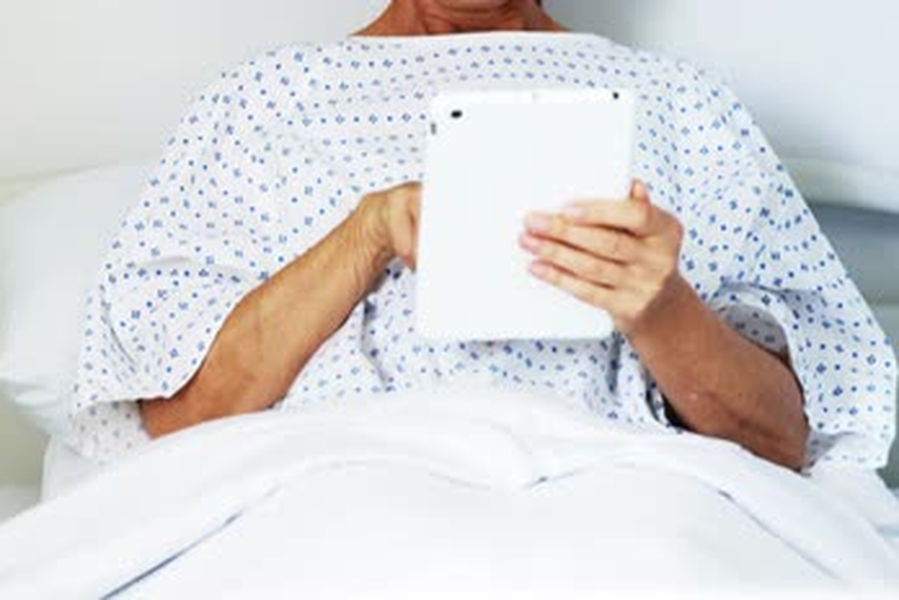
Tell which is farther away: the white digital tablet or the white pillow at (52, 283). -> The white pillow is the farther one.
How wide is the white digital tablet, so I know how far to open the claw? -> The white digital tablet: about 0.20 metres.
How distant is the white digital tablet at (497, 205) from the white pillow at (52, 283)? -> Just about 0.59 metres.
